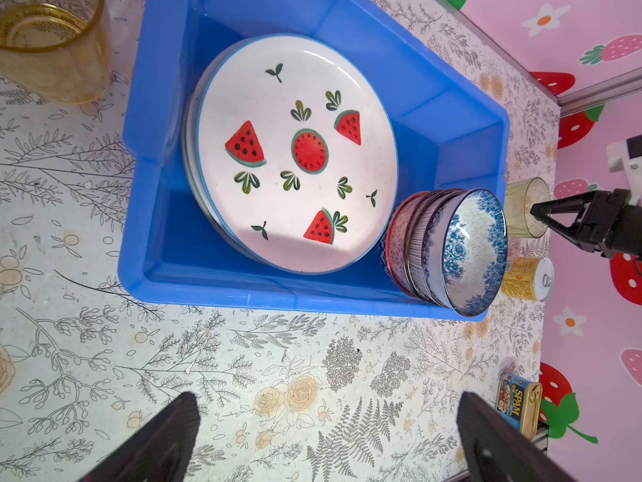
**Question:** What's the depth of point (370, 90) in this frame?
**Answer:** 11.4 inches

**Question:** For point (551, 370) and point (271, 31), how much farther from the camera is the first?
**Answer:** 14.0 inches

**Question:** Calculate the distance from point (206, 293) to point (537, 210).
**Answer:** 18.5 inches

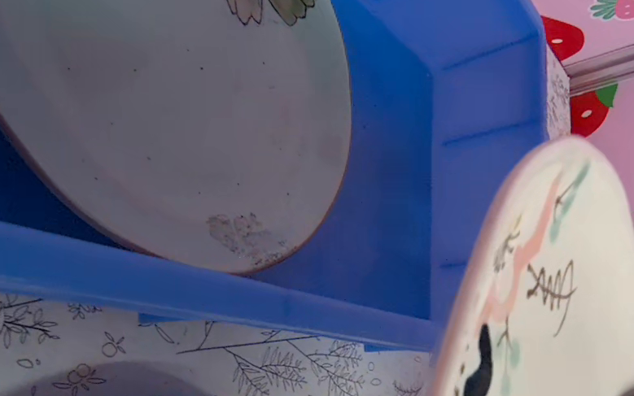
**Question:** What's the depth of point (410, 231) in this frame?
**Answer:** 16.2 inches

**Question:** For point (378, 132) and point (35, 363), how much farther from the camera is the first?
**Answer:** 7.2 inches

**Question:** Calculate the distance from point (340, 65) to point (378, 132).
**Answer:** 2.9 inches

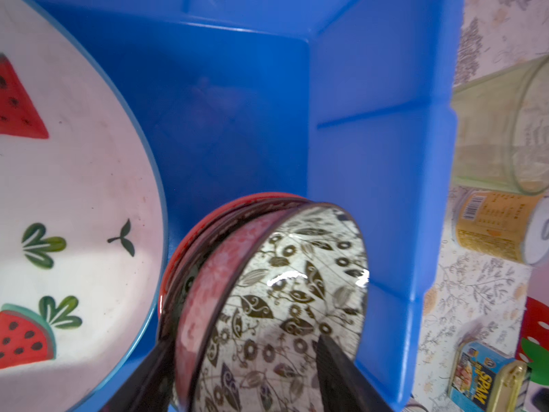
**Question:** What's the depth of point (215, 91) in this frame?
**Answer:** 6.3 inches

**Question:** For point (274, 160) and point (108, 164), how much farther from the camera is the first?
**Answer:** 3.1 inches

**Question:** Calculate the distance from point (433, 158) to point (274, 160).
**Answer:** 3.9 inches

